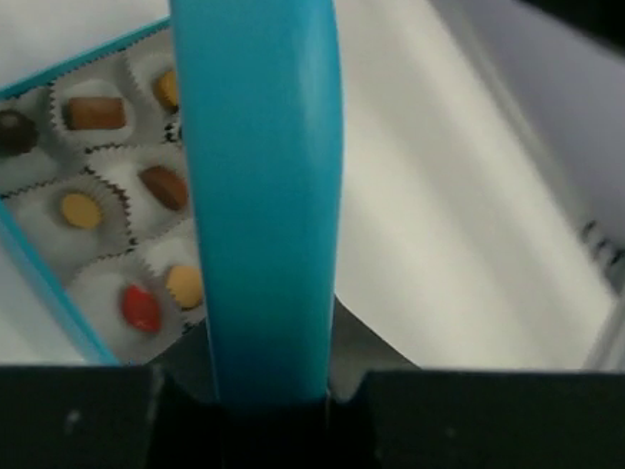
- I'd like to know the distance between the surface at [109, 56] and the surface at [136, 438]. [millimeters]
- I'd say 379 millimetres.
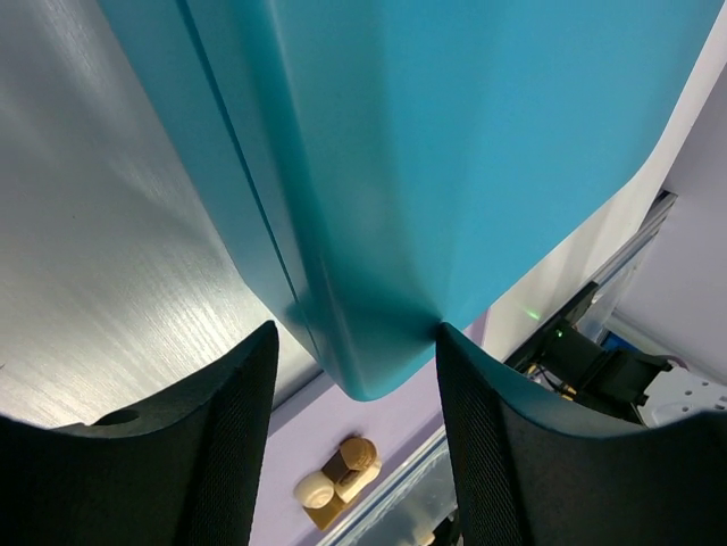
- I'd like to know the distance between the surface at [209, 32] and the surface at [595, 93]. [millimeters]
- I'd say 117 millimetres.
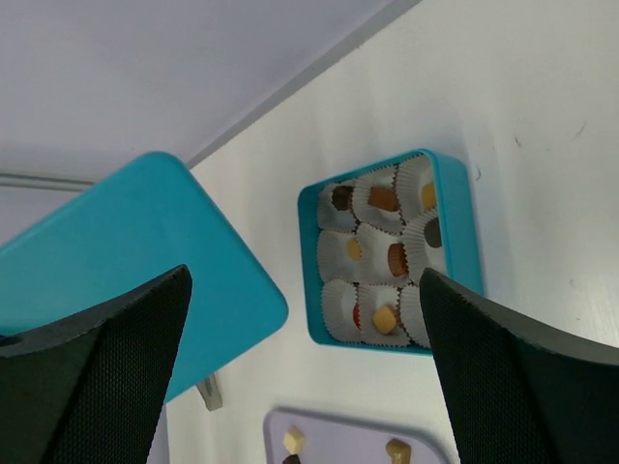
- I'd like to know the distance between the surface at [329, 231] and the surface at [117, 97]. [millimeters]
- I'd say 382 millimetres.
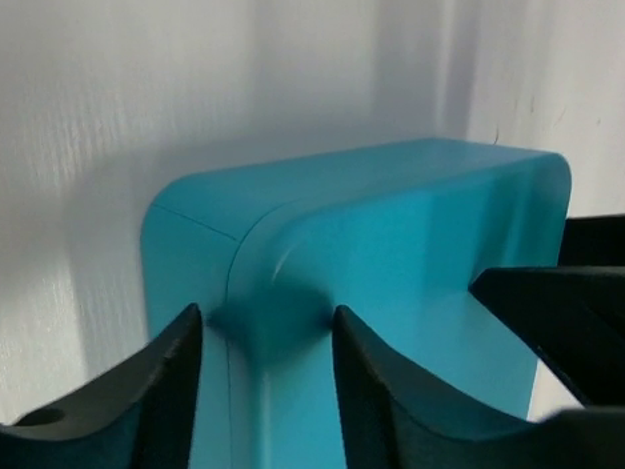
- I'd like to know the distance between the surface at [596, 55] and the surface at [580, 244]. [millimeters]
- I'd say 192 millimetres.
